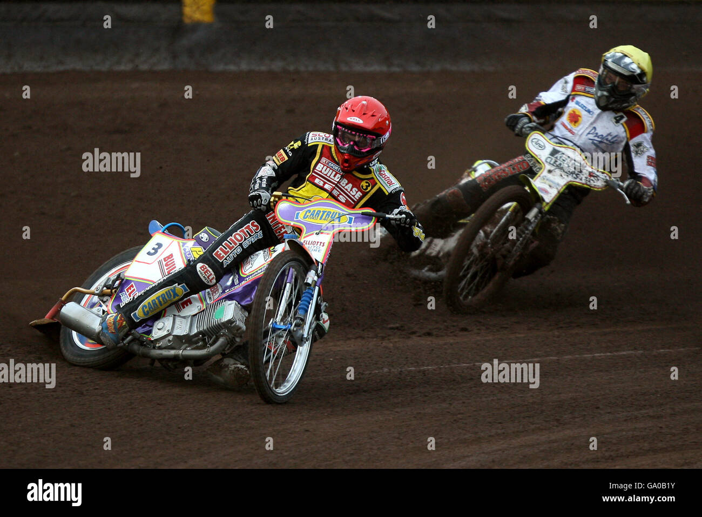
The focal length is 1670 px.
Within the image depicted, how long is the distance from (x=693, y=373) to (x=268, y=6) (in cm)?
1362

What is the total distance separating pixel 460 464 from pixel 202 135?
1293 cm

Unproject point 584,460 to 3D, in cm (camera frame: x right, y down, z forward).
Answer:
(130, 112, 931)

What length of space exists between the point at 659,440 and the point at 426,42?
16030mm

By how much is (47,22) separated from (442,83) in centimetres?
590

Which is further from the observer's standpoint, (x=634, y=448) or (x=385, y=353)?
(x=385, y=353)

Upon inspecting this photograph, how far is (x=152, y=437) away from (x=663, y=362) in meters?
5.02

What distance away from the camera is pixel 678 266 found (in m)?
18.5

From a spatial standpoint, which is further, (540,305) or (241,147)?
(241,147)

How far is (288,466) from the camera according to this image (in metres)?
8.76

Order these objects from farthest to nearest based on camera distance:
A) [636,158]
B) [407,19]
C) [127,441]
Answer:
[407,19] > [636,158] > [127,441]

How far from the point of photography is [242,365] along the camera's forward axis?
1094 centimetres

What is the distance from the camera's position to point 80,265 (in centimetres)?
1606

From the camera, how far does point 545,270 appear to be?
1827 centimetres

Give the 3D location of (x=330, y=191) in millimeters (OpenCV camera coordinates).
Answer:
(-149, -481, 11953)

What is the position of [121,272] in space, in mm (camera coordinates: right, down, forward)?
(-1686, 105, 12266)

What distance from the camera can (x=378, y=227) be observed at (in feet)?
55.8

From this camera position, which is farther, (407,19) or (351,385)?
(407,19)

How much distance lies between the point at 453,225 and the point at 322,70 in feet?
28.7

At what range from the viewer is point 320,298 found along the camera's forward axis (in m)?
10.9

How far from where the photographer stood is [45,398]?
34.2ft

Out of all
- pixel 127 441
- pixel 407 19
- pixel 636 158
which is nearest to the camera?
pixel 127 441

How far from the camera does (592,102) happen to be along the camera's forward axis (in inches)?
630
